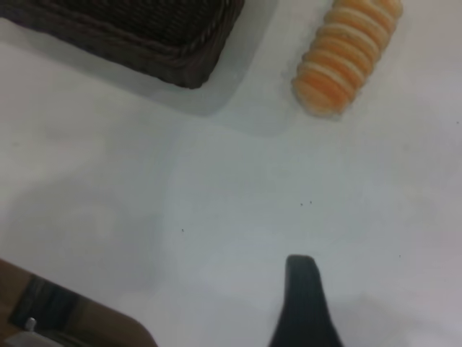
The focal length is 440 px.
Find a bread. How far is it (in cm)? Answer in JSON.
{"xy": [346, 55], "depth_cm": 39.4}
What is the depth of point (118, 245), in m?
0.405
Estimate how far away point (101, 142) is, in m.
0.434
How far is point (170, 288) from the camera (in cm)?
39.2
